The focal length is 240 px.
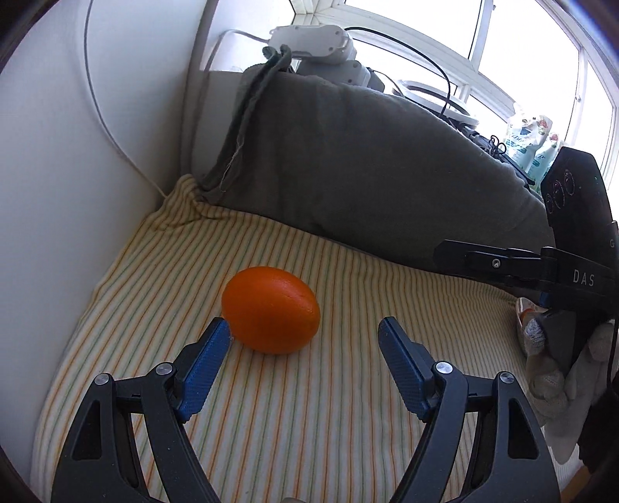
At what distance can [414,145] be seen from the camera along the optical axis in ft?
0.687

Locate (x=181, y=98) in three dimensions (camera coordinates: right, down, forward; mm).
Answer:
(-145, -185, 205)

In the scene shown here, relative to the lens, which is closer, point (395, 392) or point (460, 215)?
point (395, 392)

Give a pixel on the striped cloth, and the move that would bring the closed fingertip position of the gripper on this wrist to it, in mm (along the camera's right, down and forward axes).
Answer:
(348, 426), offset (32, 90, 10)

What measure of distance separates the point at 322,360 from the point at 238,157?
0.674 feet

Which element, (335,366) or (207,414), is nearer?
(207,414)

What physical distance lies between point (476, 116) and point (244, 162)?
1.961 feet

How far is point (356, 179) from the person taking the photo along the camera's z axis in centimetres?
24.6

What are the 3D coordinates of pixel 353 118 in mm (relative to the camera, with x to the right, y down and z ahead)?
(49, -142, 211)

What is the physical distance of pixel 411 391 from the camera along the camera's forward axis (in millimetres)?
70

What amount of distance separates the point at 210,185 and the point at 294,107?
0.123 m

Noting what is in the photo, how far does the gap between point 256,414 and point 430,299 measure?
0.244 meters

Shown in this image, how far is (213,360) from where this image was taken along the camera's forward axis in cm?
9.2

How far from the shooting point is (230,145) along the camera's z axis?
209 millimetres

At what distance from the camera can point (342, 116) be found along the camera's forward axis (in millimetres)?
211

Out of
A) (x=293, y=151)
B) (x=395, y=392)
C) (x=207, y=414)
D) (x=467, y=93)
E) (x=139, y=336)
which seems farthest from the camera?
(x=467, y=93)

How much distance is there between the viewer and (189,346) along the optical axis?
0.291 feet

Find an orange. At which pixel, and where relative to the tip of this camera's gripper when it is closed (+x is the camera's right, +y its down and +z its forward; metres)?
[271,310], offset (-0.022, 0.000, 0.021)

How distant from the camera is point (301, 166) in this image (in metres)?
0.250
